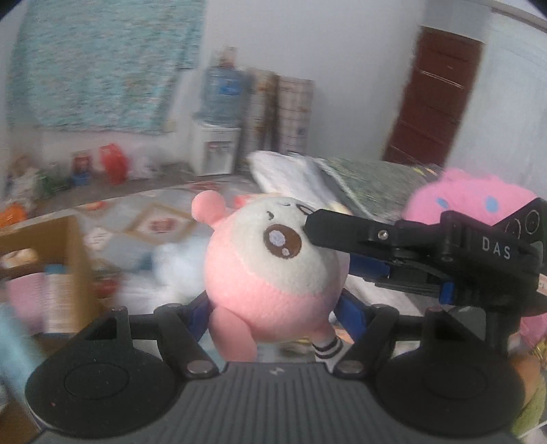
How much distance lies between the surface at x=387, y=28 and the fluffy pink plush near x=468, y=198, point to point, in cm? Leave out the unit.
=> 224.6
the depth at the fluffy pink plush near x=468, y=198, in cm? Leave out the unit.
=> 56.7
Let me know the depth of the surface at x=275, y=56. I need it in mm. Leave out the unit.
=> 1502
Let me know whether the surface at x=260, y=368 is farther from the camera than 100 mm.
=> no
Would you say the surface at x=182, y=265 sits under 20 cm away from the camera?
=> no
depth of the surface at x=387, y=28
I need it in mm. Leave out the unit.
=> 1685
